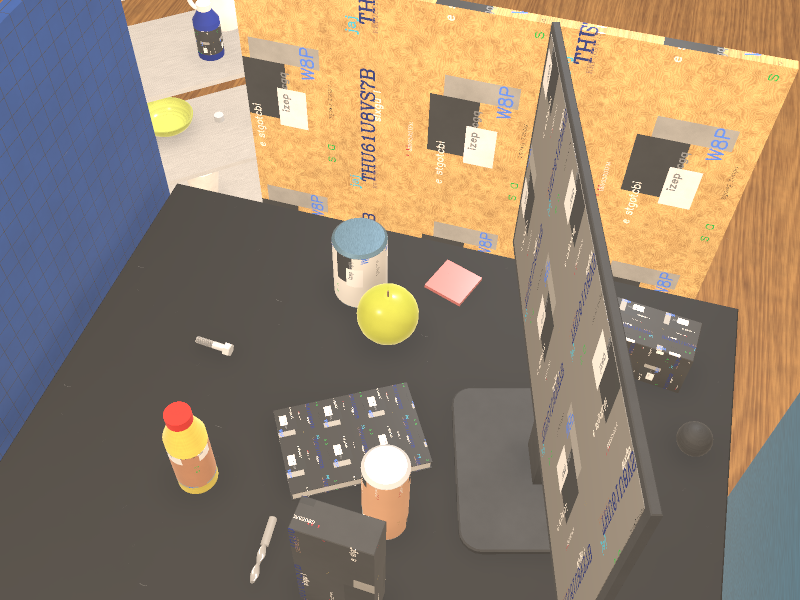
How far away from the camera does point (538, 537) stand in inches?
39.74

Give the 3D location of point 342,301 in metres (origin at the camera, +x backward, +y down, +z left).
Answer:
(-1.222, 0.002, 0.079)

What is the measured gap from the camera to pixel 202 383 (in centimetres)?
114.1

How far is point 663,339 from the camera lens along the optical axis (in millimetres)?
1110

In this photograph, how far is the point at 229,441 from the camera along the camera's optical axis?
1090 mm

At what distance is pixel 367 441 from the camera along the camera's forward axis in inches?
42.33

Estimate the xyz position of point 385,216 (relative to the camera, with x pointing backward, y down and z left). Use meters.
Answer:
(-1.739, -0.164, 0.028)

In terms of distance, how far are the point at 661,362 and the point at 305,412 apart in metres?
0.45

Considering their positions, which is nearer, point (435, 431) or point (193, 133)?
point (435, 431)

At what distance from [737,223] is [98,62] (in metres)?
1.73

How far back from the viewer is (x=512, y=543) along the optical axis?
3.295ft

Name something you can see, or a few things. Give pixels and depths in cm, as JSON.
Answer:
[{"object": "box", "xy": [337, 552], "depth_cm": 83.5}, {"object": "monitor", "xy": [565, 384], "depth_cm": 82.0}]

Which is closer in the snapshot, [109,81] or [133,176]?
[109,81]

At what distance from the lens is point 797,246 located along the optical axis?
2256 millimetres

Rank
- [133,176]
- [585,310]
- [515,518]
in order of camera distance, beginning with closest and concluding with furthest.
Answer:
[585,310] < [515,518] < [133,176]

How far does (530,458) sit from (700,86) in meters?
0.65

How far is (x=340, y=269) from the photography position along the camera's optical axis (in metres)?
1.17

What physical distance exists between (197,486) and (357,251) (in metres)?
0.35
